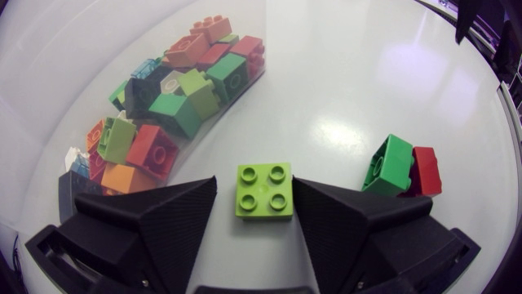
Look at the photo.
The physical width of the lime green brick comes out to 1.2 inches.
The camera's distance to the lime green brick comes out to 3.9 inches.
